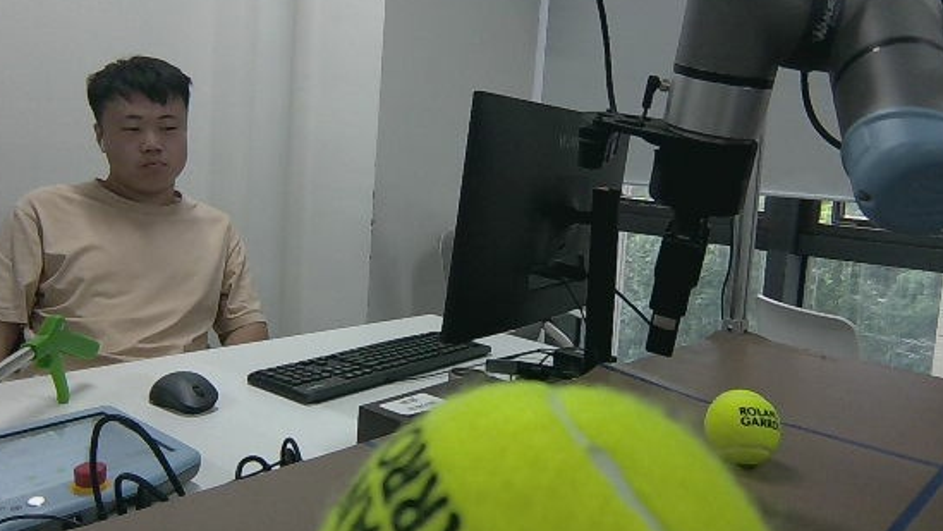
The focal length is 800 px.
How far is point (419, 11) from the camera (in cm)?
242.7
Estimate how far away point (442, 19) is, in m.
2.502
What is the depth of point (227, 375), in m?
1.235
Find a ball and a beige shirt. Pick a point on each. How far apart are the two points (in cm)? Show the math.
Ball: pixel (531, 506), depth ≈ 9.2 cm
Beige shirt: pixel (138, 277), depth ≈ 158.7 cm
Gap in the image plane ≈ 67.0 cm
Depth gap = 158.7 - 9.2 = 149.5 cm
Total distance = sqrt(gap in the image plane^2 + depth gap^2) = sqrt(67.0^2 + 149.5^2) = 163.8 cm
